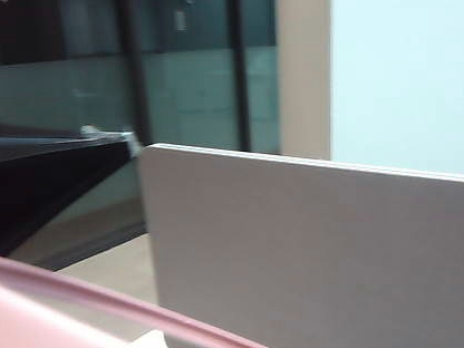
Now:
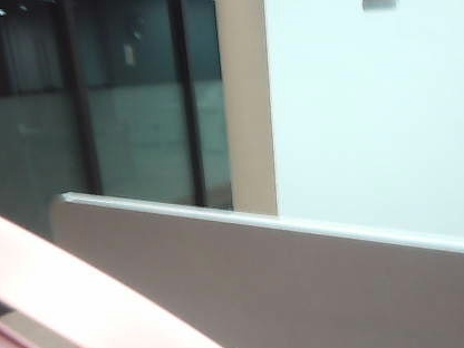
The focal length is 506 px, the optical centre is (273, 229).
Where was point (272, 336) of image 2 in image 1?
[361, 280]
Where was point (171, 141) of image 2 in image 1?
[219, 107]
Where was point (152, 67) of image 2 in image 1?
[203, 32]
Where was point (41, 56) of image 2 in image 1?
[97, 20]
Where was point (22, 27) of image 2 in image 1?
out of view
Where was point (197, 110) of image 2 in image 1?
[246, 77]
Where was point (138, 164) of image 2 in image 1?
[188, 130]
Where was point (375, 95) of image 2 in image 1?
[438, 58]
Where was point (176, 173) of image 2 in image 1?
[224, 140]
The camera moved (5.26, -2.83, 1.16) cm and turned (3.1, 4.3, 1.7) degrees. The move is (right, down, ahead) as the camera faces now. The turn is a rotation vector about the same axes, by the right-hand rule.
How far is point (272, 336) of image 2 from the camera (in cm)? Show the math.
Same point in image 1: (361, 280)
Lens distortion: small
Corrected for the turn = (361, 280) rotated by (-3.1, -4.3, -1.7) degrees = (325, 305)
Disparity in x = 325 - 272 = 53 px
Pixels from centre = 325 - 273 = 52 px
Depth = (focal length · move right - pixels from centre · move ahead) / disparity = (506 · 5.26 - 52 · 1.16) / 53 = (2661.56 - 60.32) / 53 = 2601.24 / 53 = 49.1 cm
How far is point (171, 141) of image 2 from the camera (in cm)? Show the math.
Same point in image 1: (219, 107)
Lens distortion: small
Corrected for the turn = (219, 107) rotated by (-3.1, -4.3, -1.7) degrees = (178, 137)
Disparity in x = 178 - 171 = 7 px, too small to triangulate
Depth ≈ 391.2 cm
